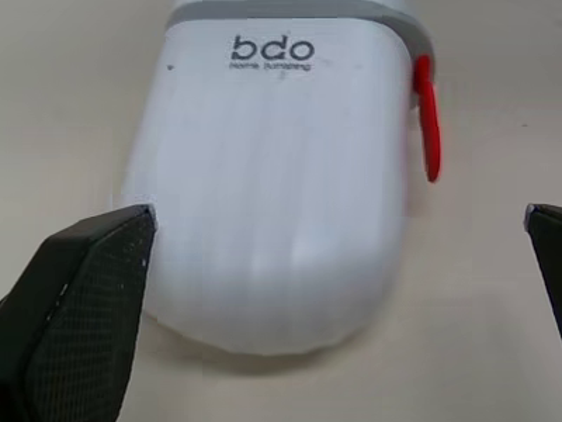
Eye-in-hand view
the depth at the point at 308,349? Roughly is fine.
around 12 centimeters
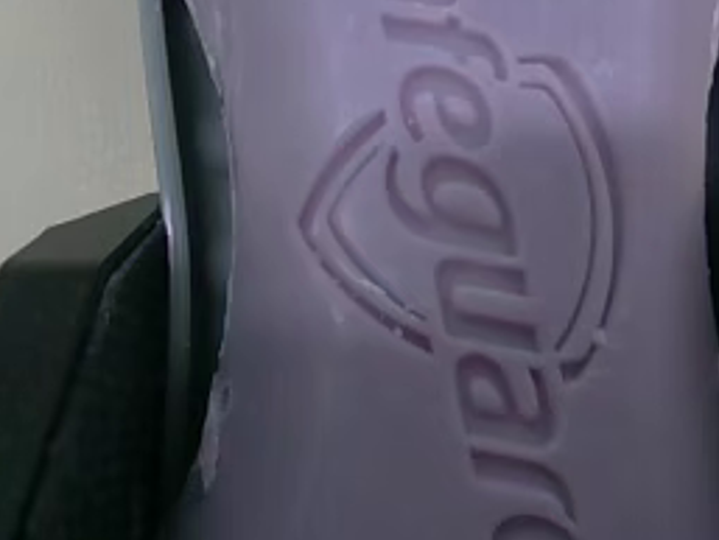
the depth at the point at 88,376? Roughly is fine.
around 7 centimeters
